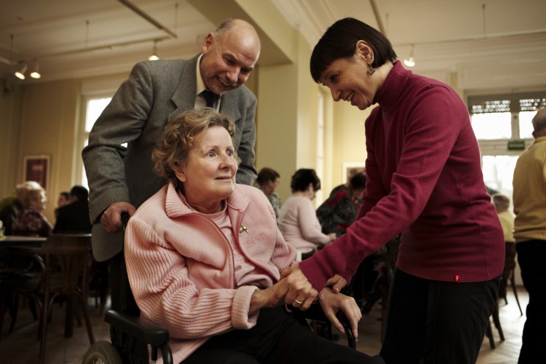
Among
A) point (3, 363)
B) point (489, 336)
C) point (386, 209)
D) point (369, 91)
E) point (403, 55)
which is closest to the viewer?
point (386, 209)

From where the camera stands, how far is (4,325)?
3982 millimetres

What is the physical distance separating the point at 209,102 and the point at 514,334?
375 centimetres

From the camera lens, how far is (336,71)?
1356 mm

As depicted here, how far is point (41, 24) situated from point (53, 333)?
17.7ft

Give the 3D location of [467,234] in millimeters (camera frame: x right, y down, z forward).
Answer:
(554, 149, 1271)

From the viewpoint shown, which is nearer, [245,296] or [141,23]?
[245,296]

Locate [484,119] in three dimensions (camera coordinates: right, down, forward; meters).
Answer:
(3.83, -1.13, 8.09)

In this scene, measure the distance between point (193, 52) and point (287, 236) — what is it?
481cm

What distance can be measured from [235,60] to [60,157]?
8270 mm

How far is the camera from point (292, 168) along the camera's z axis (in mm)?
6129

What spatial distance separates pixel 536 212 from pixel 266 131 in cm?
429

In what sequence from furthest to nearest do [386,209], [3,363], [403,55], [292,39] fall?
[403,55]
[292,39]
[3,363]
[386,209]

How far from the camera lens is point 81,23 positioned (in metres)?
7.06

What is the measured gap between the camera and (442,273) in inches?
51.1

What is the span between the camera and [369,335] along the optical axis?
3.85 m

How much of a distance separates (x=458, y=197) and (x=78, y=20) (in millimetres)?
7209

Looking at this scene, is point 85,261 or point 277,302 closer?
point 277,302

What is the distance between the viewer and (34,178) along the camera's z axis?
9.06 m

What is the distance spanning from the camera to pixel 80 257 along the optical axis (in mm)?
3295

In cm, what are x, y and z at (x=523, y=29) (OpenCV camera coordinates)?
(394, -240, 701)

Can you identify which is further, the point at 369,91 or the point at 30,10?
the point at 30,10

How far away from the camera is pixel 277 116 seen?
20.5ft
